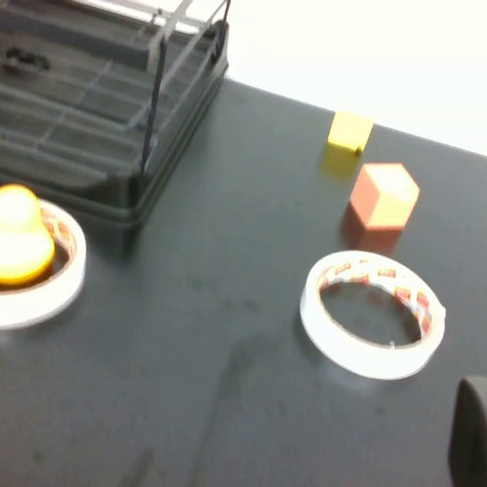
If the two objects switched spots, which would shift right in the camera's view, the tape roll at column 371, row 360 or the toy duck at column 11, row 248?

the toy duck

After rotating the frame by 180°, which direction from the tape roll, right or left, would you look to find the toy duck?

right

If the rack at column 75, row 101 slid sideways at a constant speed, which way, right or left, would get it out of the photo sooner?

left

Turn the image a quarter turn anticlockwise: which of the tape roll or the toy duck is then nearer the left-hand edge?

the toy duck

